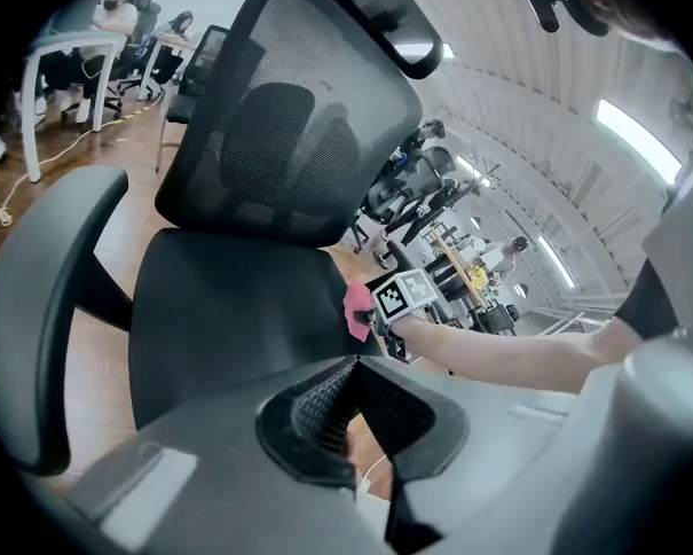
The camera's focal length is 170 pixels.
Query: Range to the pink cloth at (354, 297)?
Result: 42.4cm
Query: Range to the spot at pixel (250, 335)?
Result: 26.9cm
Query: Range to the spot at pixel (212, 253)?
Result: 30.3cm
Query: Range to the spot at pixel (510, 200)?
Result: 306.0cm
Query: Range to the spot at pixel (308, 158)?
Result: 31.6cm
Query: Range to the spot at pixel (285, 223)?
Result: 40.3cm
